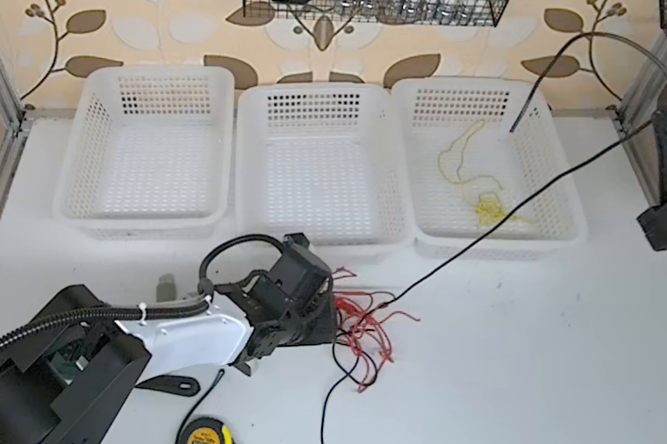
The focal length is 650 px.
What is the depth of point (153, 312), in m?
0.559
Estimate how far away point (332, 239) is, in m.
1.047
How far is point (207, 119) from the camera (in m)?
1.198
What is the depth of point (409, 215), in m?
0.951
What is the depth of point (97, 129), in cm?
113.1
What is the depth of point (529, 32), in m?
1.121
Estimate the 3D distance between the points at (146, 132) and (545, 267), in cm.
72.8
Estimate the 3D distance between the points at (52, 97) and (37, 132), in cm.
7.0
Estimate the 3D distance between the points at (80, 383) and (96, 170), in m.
0.669
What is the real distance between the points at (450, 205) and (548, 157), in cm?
17.3
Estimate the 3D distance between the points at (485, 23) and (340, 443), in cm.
60.9
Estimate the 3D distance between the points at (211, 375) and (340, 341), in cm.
18.8
